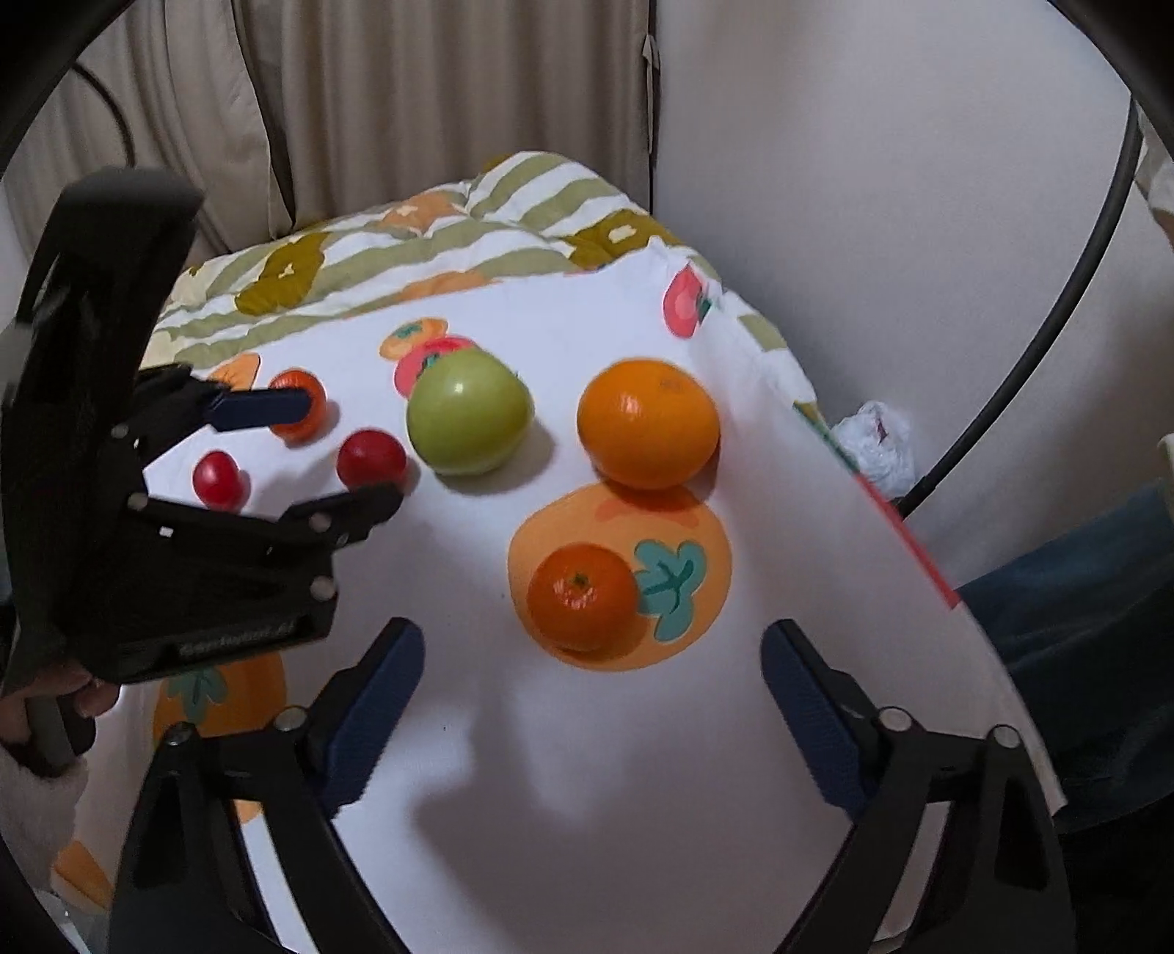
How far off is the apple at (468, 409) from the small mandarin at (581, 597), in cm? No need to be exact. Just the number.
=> 9
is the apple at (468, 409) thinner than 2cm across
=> No.
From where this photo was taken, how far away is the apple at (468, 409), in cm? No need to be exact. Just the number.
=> 17
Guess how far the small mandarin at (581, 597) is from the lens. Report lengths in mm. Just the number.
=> 139
